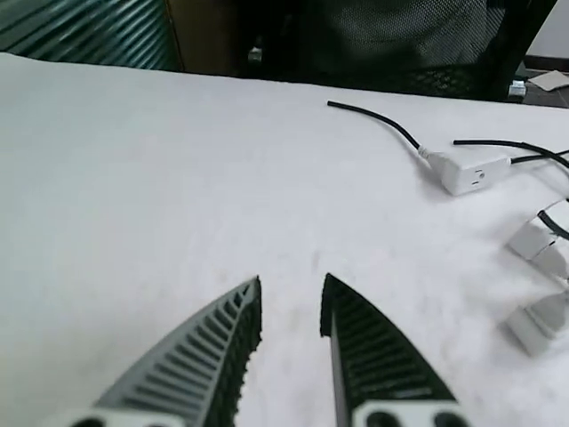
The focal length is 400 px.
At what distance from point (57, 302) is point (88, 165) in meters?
0.120

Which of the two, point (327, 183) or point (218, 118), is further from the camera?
point (218, 118)

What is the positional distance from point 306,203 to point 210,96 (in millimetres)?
161

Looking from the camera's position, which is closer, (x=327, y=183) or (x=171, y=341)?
(x=171, y=341)

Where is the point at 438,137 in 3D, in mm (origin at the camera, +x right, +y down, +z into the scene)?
(139, -61, 347)

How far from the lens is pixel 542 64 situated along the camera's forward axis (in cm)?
158.5

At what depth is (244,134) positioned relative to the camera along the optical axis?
346 mm

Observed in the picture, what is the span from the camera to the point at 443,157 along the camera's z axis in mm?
305

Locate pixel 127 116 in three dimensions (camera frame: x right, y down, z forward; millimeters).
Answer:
(-134, -84, 366)

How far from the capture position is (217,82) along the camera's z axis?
403 mm

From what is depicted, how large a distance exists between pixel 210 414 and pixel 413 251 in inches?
8.48

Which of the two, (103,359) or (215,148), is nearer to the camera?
(103,359)

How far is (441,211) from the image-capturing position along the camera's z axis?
29.3cm

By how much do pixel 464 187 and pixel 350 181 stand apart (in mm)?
82

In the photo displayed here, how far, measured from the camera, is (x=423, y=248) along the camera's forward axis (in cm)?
27.1

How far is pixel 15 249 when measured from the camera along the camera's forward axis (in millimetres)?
265

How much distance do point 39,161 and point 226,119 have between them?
154 millimetres

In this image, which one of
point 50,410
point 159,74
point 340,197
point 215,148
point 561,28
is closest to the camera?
point 50,410

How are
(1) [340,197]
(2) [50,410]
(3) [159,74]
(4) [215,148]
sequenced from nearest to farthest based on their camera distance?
(2) [50,410] < (1) [340,197] < (4) [215,148] < (3) [159,74]

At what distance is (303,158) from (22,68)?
329 mm

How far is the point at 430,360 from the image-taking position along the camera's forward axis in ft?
0.724

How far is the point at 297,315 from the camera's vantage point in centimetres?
23.6

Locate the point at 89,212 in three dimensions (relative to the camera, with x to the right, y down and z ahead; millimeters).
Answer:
(-132, 2, 286)
